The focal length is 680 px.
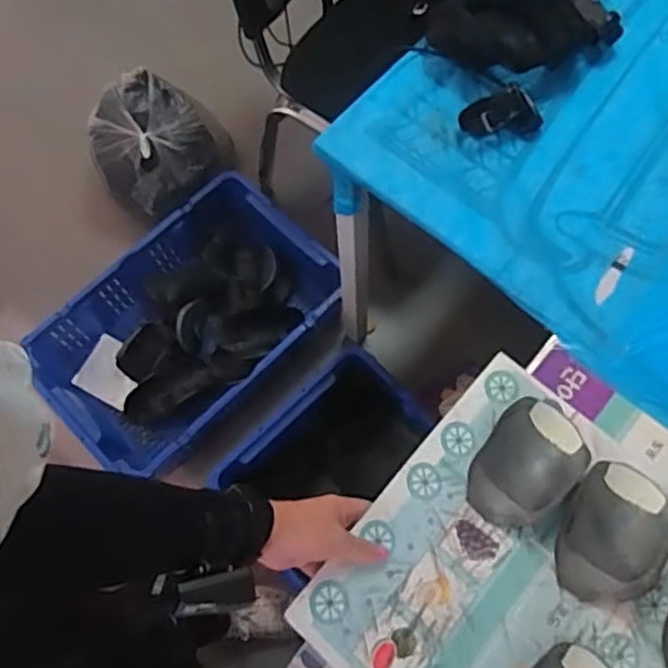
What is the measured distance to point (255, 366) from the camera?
153.6 centimetres

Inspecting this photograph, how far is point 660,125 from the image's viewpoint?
94.6 cm

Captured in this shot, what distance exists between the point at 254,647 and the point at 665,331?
1053 mm

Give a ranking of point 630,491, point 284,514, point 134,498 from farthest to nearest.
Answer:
1. point 630,491
2. point 284,514
3. point 134,498

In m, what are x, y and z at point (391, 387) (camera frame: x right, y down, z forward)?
(0.126, 0.117, 1.479)

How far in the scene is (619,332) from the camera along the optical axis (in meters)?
0.832

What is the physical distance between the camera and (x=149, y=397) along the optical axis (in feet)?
5.268

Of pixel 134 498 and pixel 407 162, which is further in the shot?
pixel 407 162

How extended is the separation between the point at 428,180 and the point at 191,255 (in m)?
1.009

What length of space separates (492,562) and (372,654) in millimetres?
163

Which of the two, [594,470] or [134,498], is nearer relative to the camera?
[134,498]

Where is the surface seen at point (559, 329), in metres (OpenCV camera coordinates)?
(0.279, -0.005, 0.838)

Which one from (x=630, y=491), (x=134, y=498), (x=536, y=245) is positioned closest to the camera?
(x=134, y=498)

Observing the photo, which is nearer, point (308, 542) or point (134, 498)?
point (134, 498)

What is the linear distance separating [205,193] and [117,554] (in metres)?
1.233

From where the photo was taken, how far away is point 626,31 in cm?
100.2

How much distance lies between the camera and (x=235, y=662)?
1423mm

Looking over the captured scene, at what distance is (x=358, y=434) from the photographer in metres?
1.449

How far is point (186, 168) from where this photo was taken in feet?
5.363

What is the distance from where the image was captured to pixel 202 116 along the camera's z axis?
168.7cm

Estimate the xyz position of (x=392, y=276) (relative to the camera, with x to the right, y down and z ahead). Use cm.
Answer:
(14.6, -14.5, 168.3)

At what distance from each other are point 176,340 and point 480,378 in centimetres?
106.2

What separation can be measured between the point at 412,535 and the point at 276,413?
2.499 feet
